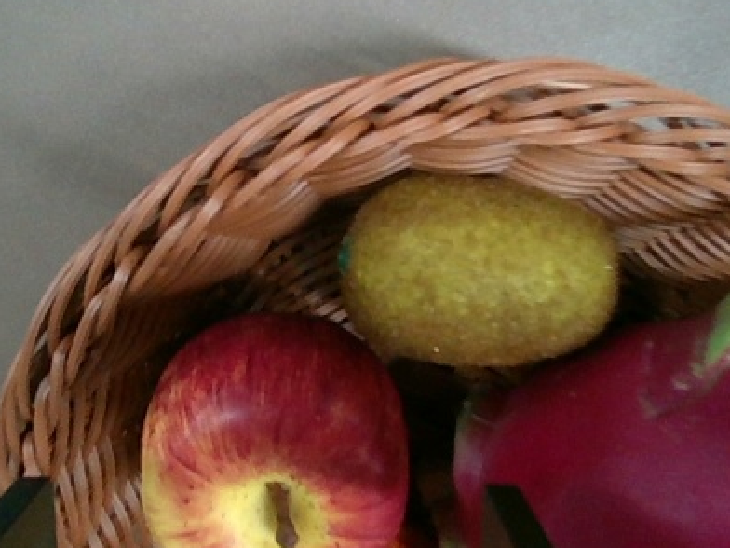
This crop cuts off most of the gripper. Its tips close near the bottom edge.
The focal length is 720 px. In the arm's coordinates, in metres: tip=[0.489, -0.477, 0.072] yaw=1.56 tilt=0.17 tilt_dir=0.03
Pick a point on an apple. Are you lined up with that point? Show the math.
Apple: at (274, 459)
Going straight down, the gripper lands at: (271, 509)
Error right in the image ≈ 0.002 m
Error up in the image ≈ 0.016 m
Image right, in the arm's axes = (cos(yaw), sin(yaw)) = (cos(1.56), sin(1.56)) = (0.011, 1.000)
Image up, in the arm's axes = (-sin(yaw), cos(yaw)) = (-1.000, 0.011)
Move = error right · image right + error up · image up = 0.002 · (0.011, 1.000) + 0.016 · (-1.000, 0.011) = (-0.016, 0.002) m
Target = tip + move = (0.489, -0.477) + (-0.016, 0.002) = (0.473, -0.475) m
Distance to move = √((-0.016)² + 0.002²) = 0.016 m
Lined up (within 0.02 m)? 0.016 < 0.02, so yes
